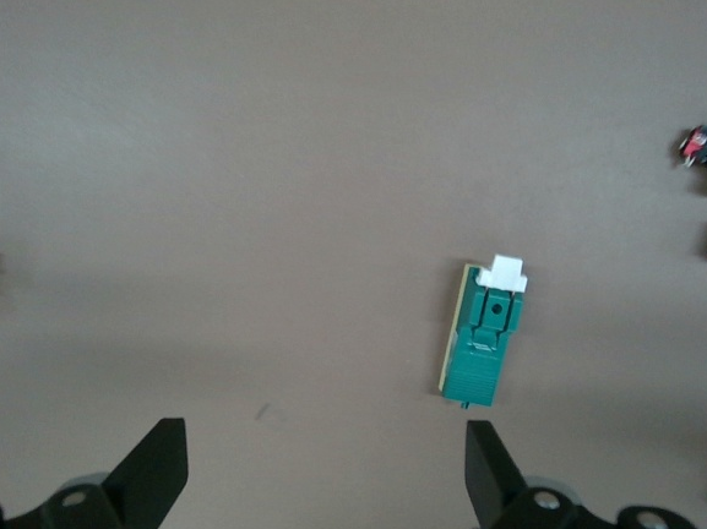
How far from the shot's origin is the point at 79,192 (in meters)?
0.424

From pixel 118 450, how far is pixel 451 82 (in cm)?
45.8

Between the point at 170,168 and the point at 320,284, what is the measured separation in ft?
0.554

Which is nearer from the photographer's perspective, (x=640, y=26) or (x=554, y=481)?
(x=640, y=26)

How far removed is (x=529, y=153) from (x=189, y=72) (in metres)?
0.311

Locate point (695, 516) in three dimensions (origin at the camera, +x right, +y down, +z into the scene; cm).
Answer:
(33.5, 24.7, 45.9)

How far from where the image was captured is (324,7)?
412 millimetres

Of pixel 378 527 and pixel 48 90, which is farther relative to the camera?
pixel 378 527

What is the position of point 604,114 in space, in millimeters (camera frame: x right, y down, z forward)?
(226, -135, 424)

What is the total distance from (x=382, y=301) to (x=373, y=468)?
0.529ft

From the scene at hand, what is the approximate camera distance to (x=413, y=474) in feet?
1.483

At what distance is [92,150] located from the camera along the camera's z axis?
42.0cm

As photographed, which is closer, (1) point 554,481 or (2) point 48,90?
(2) point 48,90

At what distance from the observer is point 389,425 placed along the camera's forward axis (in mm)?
448

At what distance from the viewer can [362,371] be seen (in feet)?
1.453

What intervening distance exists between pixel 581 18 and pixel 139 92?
39.5 centimetres

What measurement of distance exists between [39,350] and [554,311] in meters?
0.479

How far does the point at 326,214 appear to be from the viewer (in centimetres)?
42.9

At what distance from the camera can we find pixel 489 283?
387 millimetres

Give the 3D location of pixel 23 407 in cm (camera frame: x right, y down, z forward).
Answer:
(-30.9, 13.4, 44.1)

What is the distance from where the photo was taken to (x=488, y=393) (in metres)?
0.416
